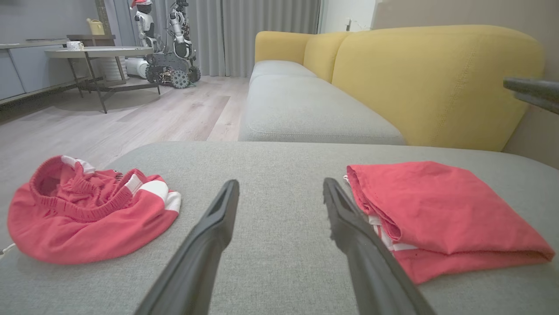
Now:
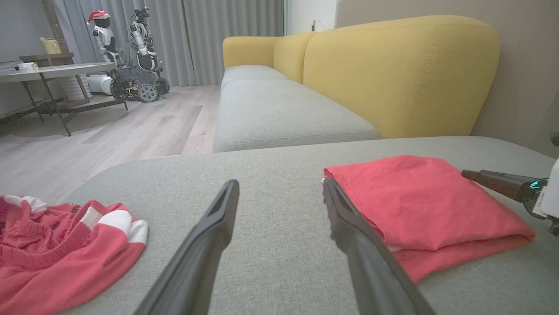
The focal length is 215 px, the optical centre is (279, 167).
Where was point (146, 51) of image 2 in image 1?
[183, 39]
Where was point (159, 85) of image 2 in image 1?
[191, 73]
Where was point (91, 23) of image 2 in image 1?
[133, 8]
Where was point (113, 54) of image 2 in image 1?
[151, 39]
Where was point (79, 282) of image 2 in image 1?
[121, 237]
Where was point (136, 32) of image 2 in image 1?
[175, 20]
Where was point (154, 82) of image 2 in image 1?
[186, 70]
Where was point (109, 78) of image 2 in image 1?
[145, 63]
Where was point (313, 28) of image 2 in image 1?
[348, 28]
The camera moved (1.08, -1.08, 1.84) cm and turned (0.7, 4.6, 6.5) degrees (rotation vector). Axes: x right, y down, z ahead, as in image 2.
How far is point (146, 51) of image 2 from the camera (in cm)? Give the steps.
Match in image 1: (183, 39)
Lens distortion: small
With the camera's turn undone = (183, 39) rotated by (-0.7, -4.6, -6.5) degrees = (148, 50)
Shift in x = 148 - 146 = 2 px, too small to triangulate
Estimated depth ≈ 234.1 cm
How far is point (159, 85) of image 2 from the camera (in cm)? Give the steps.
Match in image 1: (191, 73)
Lens distortion: small
With the camera's turn undone = (191, 73) rotated by (-0.7, -4.6, -6.5) degrees = (160, 84)
Shift in x = 160 - 159 = 1 px, too small to triangulate
Estimated depth ≈ 264.4 cm
